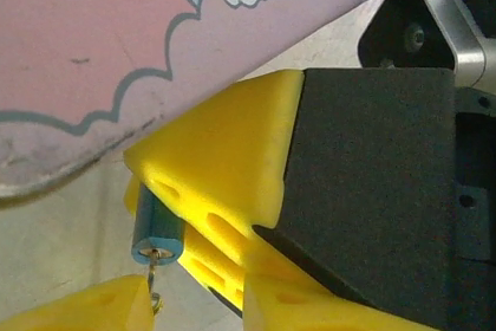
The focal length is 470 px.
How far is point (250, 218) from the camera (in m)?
0.078
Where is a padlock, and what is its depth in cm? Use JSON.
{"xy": [152, 226], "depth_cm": 10.2}
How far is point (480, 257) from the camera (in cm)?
8.3
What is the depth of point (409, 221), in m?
0.078
